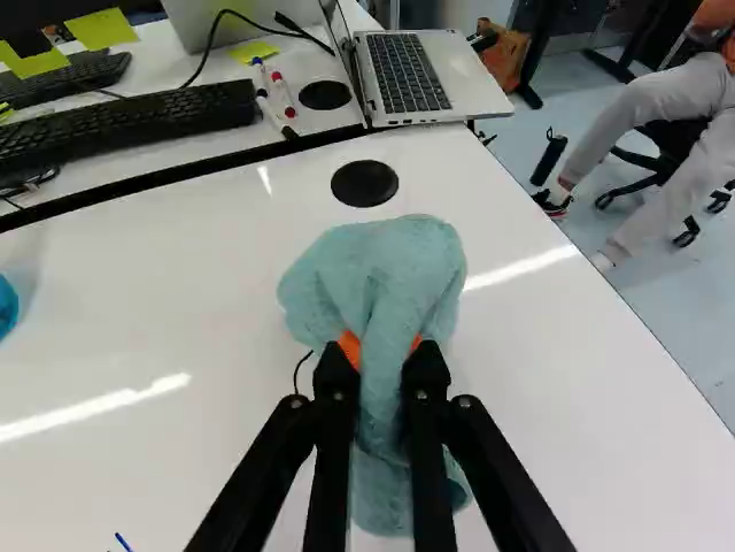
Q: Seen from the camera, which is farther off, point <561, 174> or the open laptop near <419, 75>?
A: Point <561, 174>, I'd say.
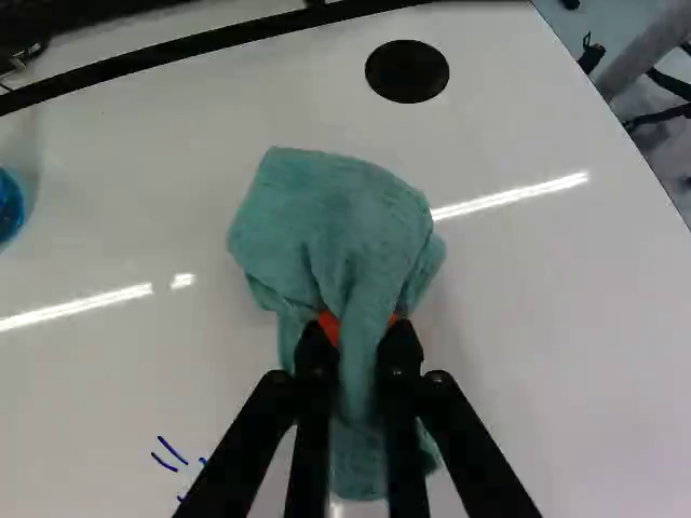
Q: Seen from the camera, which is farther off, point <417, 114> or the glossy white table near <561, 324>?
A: Point <417, 114>, I'd say.
